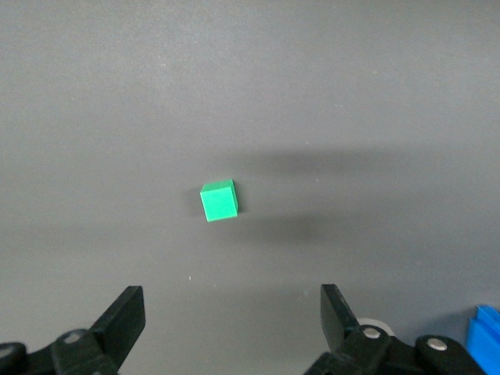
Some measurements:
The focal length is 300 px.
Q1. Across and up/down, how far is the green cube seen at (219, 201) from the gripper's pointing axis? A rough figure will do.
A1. Left by 27 millimeters; up by 35 millimeters

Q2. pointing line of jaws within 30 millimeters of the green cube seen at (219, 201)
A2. No

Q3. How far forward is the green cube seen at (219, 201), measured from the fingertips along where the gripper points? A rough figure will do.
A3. 183 millimeters

